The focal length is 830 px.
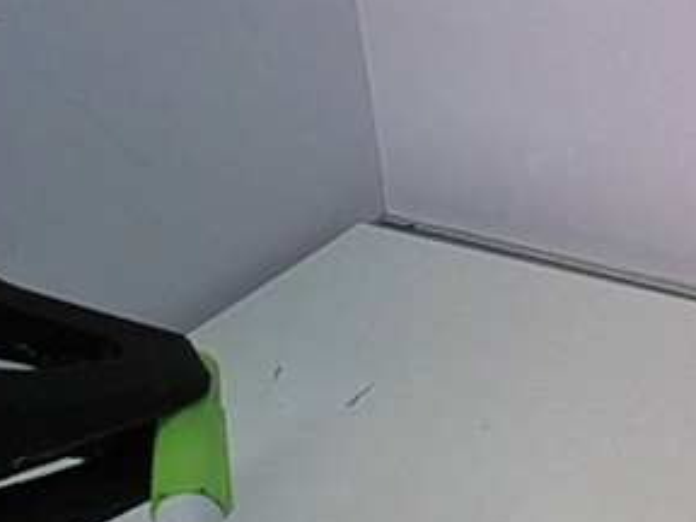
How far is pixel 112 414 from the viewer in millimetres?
120

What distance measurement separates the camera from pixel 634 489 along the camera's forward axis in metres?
0.405

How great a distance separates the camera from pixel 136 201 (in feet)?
1.873

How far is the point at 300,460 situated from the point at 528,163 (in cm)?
30.8

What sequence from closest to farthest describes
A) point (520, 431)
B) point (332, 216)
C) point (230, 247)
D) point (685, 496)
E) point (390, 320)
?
point (685, 496) < point (520, 431) < point (390, 320) < point (230, 247) < point (332, 216)

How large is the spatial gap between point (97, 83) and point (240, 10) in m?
0.139

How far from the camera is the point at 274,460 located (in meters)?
0.465

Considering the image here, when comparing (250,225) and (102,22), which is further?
(250,225)

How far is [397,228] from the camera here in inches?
29.78

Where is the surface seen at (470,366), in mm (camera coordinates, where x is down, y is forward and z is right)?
(66, 522, 78)

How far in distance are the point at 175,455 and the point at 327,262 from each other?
21.50 inches

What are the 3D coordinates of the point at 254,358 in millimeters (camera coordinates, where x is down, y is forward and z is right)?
(66, 560, -62)

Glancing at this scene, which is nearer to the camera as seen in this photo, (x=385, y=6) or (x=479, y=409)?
(x=479, y=409)

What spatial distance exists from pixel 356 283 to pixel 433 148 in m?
0.149

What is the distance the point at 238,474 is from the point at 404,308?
0.621ft

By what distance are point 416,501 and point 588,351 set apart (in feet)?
0.529

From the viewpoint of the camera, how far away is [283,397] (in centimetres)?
51.7

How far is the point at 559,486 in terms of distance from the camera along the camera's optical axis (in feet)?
1.364

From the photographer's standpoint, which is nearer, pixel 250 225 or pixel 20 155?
pixel 20 155

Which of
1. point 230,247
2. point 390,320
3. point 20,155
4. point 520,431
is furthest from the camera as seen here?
point 230,247

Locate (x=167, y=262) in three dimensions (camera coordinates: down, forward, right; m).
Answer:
(0.001, 0.607, -0.133)

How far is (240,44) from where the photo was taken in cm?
61.4

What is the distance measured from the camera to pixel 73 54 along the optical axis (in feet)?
1.652
